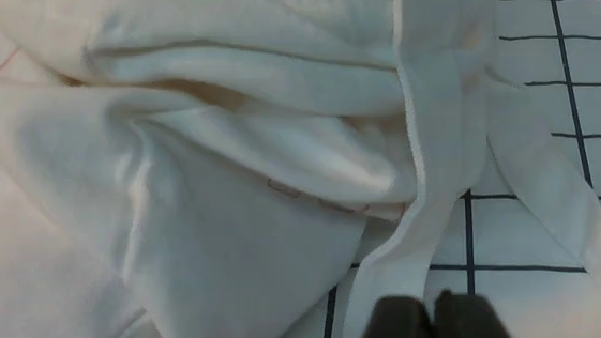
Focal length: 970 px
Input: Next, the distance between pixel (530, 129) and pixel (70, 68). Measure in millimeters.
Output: about 206 mm
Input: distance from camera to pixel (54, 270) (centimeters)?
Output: about 24.0 cm
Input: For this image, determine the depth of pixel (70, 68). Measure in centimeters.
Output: about 24.5 cm
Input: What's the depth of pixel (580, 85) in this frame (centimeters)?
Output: about 42.3 cm
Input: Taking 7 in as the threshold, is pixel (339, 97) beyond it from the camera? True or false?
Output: true
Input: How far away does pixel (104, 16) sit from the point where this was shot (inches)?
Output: about 9.4 in
